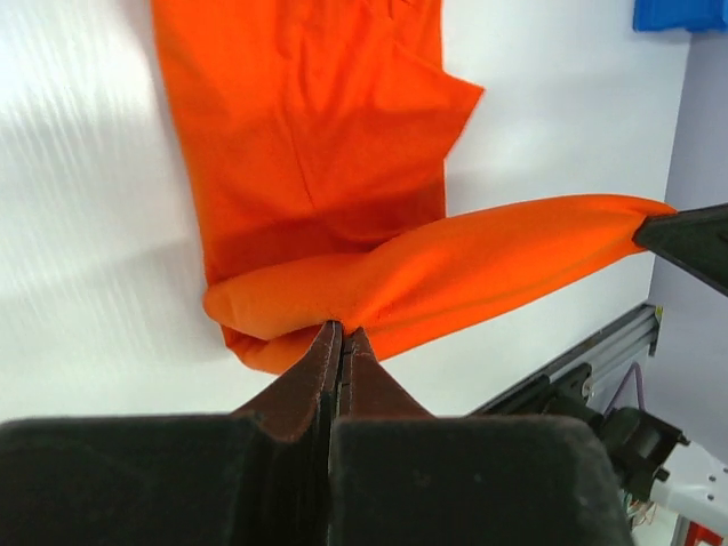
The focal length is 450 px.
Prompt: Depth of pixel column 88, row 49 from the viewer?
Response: Approximately 21.3 cm.

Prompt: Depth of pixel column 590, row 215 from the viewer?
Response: Approximately 22.9 cm.

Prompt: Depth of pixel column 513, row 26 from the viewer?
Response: Approximately 37.3 cm.

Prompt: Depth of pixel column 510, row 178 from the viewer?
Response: Approximately 41.8 cm.

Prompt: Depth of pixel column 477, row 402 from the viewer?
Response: Approximately 48.5 cm.

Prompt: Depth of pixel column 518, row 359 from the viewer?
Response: Approximately 51.0 cm.

